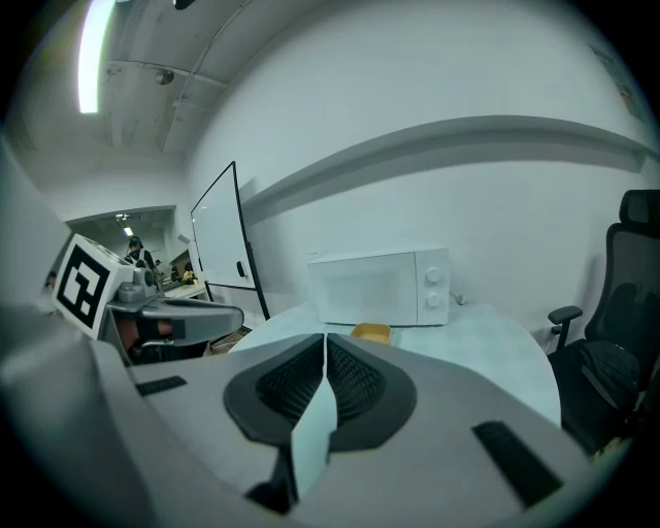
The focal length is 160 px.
> Can you measure point (274, 244) to the container near (371, 332)? I need it in millimetres.
That's roughly 1021 mm.
> What depth would a depth sensor at the camera report for the container near (371, 332)? I need it in millimetres.
About 470 mm.
> If I'm looking through this camera, how far away is the microwave near (383, 287)? I need it in millimetres.
I'd say 463 mm.
